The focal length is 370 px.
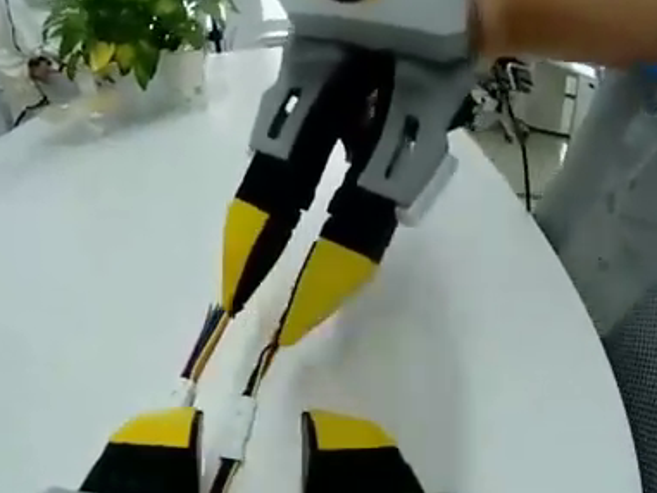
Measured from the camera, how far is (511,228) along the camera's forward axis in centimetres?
29.2

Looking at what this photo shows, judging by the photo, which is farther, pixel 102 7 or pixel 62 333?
pixel 102 7

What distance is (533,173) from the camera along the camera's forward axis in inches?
93.84

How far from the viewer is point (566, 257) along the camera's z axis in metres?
0.284

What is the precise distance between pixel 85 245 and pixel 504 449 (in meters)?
0.337

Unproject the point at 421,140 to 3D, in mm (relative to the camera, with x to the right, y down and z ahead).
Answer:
(36, -39, 130)

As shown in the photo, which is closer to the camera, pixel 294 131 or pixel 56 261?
pixel 294 131

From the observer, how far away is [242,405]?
161mm

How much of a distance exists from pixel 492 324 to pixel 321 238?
0.445 feet

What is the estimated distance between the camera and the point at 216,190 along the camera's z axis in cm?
34.2

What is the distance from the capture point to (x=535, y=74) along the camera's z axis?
2.753 m

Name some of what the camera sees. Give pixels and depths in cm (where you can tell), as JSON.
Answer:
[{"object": "white connector", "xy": [231, 426], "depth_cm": 15.2}, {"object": "person", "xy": [26, 0], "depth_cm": 81.2}, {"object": "coloured wires", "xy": [211, 331]}, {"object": "table", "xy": [2, 280], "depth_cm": 22.3}, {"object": "plant", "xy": [131, 7], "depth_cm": 47.0}]

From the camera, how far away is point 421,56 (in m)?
0.127

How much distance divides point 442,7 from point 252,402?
18.2 centimetres

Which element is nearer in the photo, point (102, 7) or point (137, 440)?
point (137, 440)

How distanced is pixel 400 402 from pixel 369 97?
0.148 meters

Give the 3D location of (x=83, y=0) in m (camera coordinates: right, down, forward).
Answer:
(-0.406, -0.445, 0.425)

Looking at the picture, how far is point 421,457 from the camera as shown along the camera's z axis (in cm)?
14.1
